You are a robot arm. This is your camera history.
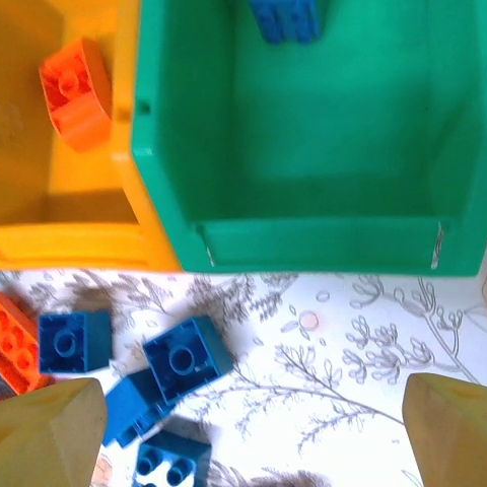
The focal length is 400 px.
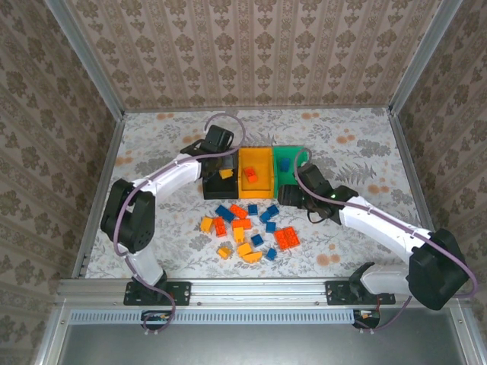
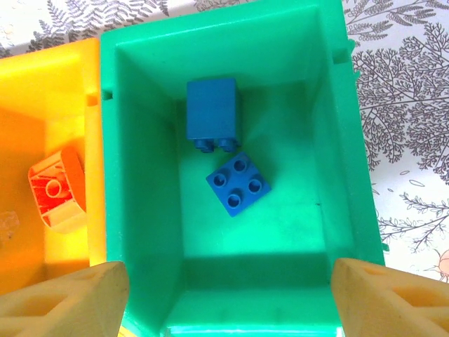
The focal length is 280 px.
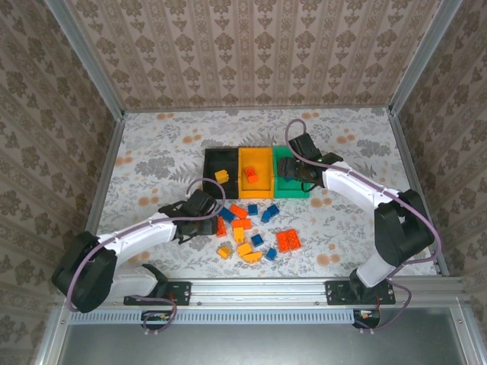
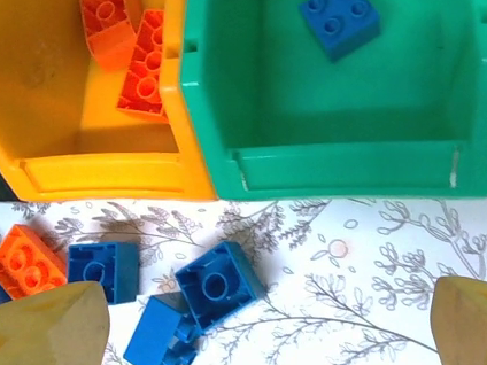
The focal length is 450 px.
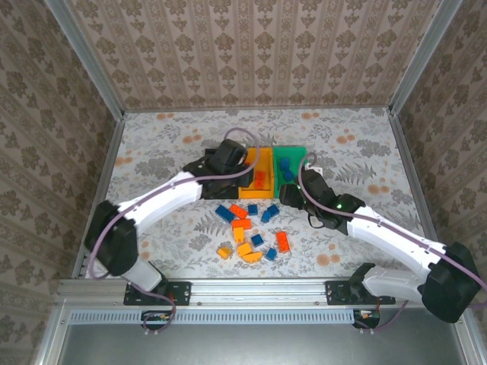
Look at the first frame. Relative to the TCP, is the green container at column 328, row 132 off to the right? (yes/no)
yes
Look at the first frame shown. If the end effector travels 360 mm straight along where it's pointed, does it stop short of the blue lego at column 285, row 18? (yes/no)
no
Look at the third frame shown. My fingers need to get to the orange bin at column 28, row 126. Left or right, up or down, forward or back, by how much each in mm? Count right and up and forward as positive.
-159, 10, 143
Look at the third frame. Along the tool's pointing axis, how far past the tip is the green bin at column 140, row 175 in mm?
62
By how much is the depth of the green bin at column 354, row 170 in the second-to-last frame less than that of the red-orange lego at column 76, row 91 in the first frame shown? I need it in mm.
31
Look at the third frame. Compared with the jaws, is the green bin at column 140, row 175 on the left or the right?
left
